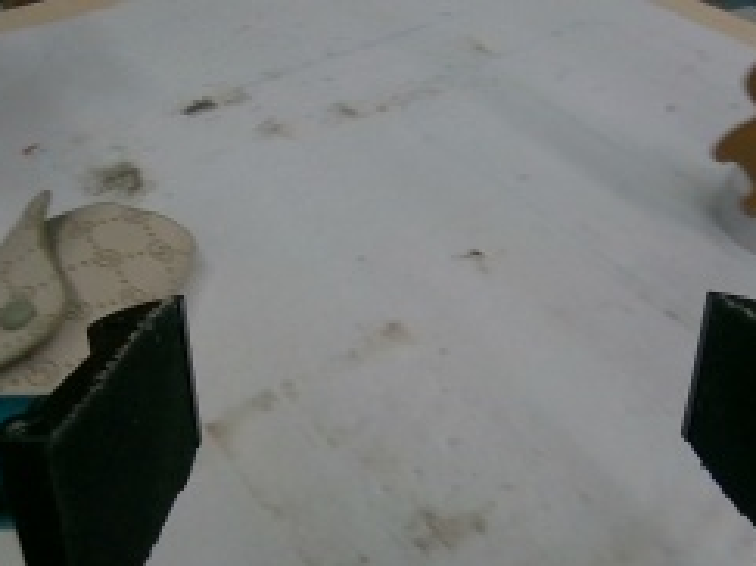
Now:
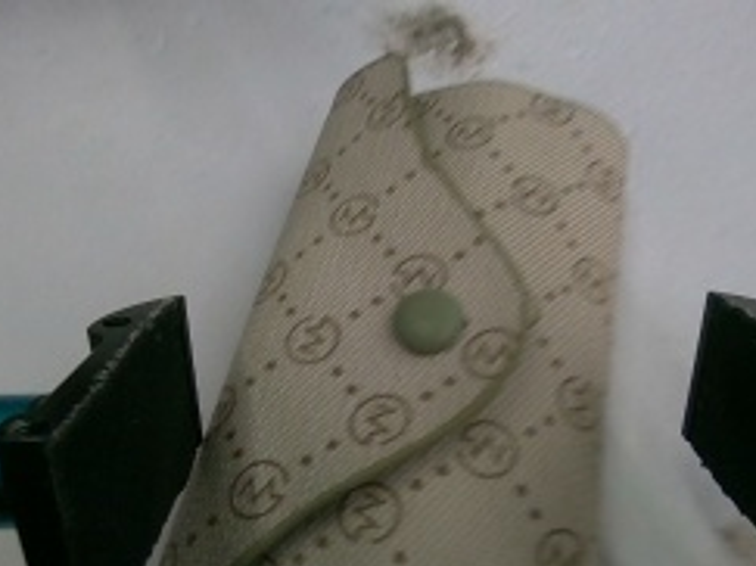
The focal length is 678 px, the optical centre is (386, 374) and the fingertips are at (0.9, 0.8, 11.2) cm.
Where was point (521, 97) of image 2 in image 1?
[118, 210]
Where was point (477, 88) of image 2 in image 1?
[100, 206]
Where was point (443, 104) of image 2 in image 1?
[76, 215]
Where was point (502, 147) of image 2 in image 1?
[95, 235]
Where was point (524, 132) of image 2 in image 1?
[110, 229]
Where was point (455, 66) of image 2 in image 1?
[128, 197]
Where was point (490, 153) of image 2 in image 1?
[87, 239]
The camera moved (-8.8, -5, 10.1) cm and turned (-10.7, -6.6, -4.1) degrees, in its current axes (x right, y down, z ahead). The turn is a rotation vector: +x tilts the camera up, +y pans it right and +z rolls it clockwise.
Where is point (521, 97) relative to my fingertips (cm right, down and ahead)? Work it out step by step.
In image 1: (118, 210)
Lens distortion: small
With the camera's turn undone = (118, 210) rotated by (10.7, 6.6, 4.1) degrees = (207, 60)
Shift in x = 207 - 521 = -314 px
Pixels from centre = 207 - 386 = -179 px
Depth = (focal length * move right - pixels from centre * move ahead) / shift = (678 * (-8.8) - (-179) * 10.1) / (-314) = (-5966.4 - (-1807.9)) / (-314) = -4158.5 / (-314) = 13.2 cm
Right of the camera = (x - centre x) * depth / focal length = (521 - 386) * 13.2 / 678 = 2.6 cm
Down from the camera = (y - centre y) * depth / focal length = (97 - 374) * 13.2 / 678 = -5.4 cm
From the fingertips = (right, down, depth) - fingertips = (2.6, -5.4, 13.2) - (0.9, 0.8, 11.2) = (1.7, -6.2, 2.0) cm
Would the fingertips close on that exact spot? no
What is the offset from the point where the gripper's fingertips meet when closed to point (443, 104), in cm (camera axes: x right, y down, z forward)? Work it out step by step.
In image 1: (76, 215)
Lens distortion: small
With the camera's turn undone = (76, 215) rotated by (10.7, 6.6, 4.1) degrees = (166, 64)
Shift in x = 166 - 443 = -277 px
Pixels from centre = 166 - 386 = -220 px
Depth = (focal length * move right - pixels from centre * move ahead) / shift = (678 * (-8.8) - (-220) * 10.1) / (-277) = (-5966.4 - (-2222)) / (-277) = -3744.4 / (-277) = 13.5 cm
Right of the camera = (x - centre x) * depth / focal length = (443 - 386) * 13.5 / 678 = 1.1 cm
Down from the camera = (y - centre y) * depth / focal length = (104 - 374) * 13.5 / 678 = -5.4 cm
From the fingertips = (right, down, depth) - fingertips = (1.1, -5.4, 13.5) - (0.9, 0.8, 11.2) = (0.2, -6.2, 2.3) cm
Would the fingertips close on that exact spot? no
